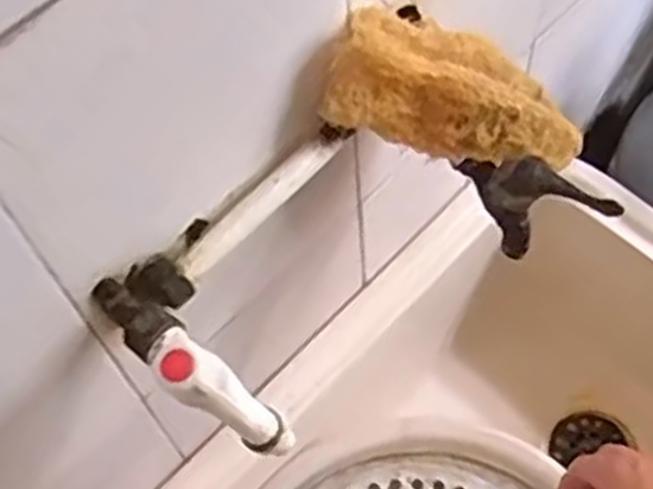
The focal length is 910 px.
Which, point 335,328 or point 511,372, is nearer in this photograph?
point 335,328

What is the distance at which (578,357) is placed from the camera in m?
0.865

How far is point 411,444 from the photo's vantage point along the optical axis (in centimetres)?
74.5

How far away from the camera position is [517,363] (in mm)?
887

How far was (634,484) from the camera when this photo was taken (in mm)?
596

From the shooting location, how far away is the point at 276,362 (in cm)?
73.0

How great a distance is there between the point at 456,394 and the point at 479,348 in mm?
54

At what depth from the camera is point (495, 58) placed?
20.20 inches

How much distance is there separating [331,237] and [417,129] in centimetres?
22.4

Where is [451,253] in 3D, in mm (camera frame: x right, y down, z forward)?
(105, 8, 754)

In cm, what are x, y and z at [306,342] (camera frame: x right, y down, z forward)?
(-1.5, 8.0, 74.0)

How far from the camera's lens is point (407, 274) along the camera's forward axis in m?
0.756

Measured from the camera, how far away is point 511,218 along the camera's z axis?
1.717 ft

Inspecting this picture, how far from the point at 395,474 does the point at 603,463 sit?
17.4 centimetres

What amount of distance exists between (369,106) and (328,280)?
26.5 cm

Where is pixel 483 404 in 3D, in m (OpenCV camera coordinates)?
(0.159, 0.162, 0.900)

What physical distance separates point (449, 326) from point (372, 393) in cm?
10.2

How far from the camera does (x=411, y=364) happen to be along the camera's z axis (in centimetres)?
90.0

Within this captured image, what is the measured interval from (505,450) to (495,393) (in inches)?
6.41
